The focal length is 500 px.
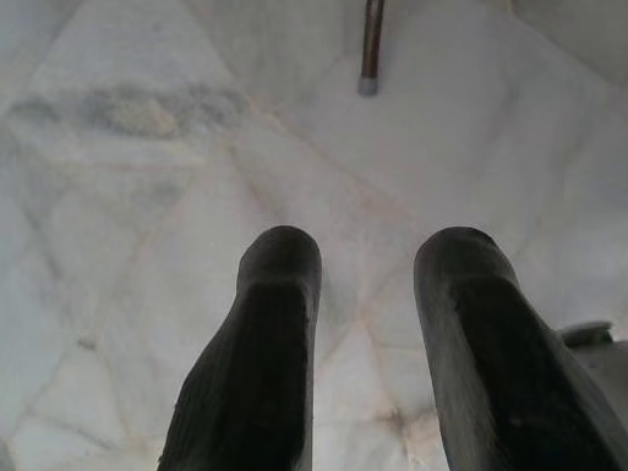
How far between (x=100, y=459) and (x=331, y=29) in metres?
0.696

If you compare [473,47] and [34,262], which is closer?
[473,47]

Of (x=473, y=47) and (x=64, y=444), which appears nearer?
(x=473, y=47)

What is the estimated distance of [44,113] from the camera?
795 mm

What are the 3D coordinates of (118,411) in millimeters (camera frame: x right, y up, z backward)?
(-284, -256, -756)

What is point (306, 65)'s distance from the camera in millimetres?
696

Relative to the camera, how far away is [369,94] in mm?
673

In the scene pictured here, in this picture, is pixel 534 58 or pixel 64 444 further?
pixel 64 444

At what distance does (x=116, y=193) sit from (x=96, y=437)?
0.358 meters

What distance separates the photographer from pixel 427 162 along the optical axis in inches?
25.93

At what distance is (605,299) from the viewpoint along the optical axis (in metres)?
0.611

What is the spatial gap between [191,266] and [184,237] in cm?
4.1

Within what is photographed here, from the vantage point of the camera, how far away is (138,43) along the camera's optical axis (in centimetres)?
75.9

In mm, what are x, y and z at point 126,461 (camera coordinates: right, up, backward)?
(-270, -328, -752)

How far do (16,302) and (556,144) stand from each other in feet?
2.643

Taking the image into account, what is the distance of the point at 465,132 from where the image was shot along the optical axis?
0.649 metres

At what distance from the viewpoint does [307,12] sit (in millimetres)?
698

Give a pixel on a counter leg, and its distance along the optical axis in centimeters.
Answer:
(376, 14), 58.9 centimeters
